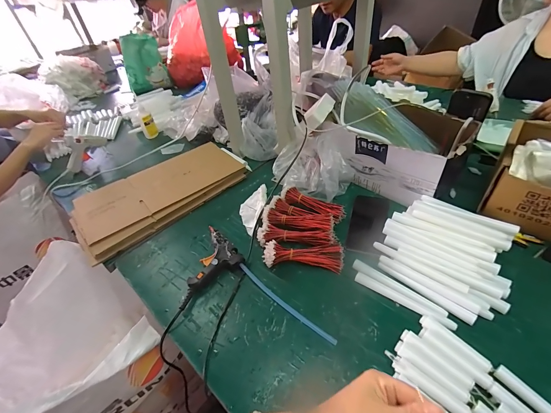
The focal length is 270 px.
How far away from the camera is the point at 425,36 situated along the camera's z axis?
2.113 metres

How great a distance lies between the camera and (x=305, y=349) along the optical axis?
1.294 feet

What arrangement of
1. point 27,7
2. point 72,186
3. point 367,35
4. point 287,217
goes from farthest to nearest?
point 27,7, point 72,186, point 367,35, point 287,217

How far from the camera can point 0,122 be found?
98.3 cm

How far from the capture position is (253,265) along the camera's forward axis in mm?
511

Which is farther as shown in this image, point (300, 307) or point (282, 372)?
point (300, 307)

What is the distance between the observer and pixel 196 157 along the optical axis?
74.3 centimetres

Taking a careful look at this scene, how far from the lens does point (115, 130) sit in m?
1.030

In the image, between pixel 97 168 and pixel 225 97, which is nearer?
pixel 225 97

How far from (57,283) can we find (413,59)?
145.1 centimetres

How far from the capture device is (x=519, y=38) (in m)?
0.936

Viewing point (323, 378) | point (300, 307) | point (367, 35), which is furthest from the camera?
point (367, 35)

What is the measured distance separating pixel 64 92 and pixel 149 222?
3.734ft

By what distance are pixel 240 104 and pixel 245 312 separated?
638mm

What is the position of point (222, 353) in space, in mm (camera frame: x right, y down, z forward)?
(-79, 220, 402)

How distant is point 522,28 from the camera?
929 millimetres

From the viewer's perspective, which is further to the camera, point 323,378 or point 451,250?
point 451,250

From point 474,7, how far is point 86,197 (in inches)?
99.03

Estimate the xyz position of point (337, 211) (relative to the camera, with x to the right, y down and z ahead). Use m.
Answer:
(0.128, 0.011, 0.559)

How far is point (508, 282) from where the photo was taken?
0.420 meters

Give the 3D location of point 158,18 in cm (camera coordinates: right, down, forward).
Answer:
(-77.8, -125.1, 179.9)

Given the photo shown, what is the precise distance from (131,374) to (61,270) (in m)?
0.275

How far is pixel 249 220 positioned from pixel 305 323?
0.259 metres
